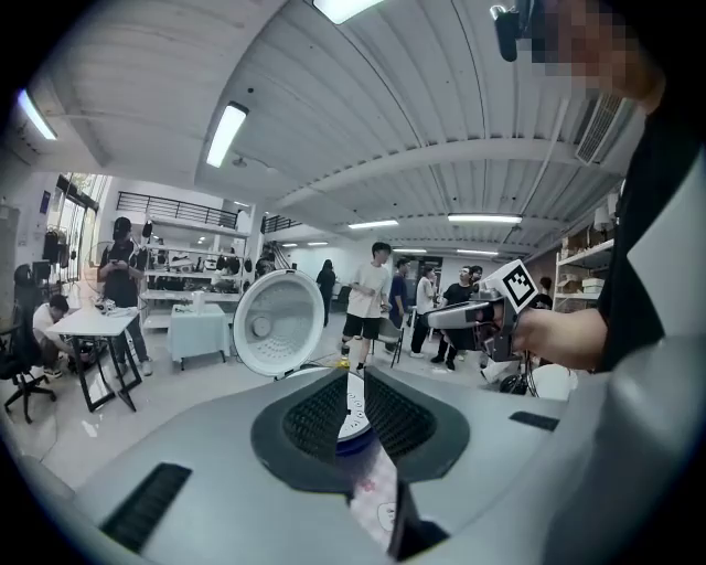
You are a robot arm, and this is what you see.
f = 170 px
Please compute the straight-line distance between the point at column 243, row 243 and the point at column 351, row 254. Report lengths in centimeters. 288 cm
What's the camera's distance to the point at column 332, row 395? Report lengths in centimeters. 9 cm
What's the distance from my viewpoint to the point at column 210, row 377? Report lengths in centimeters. 136 cm
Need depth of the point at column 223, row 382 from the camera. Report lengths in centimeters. 137 cm
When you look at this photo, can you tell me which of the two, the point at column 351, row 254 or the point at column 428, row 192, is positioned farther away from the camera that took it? the point at column 351, row 254
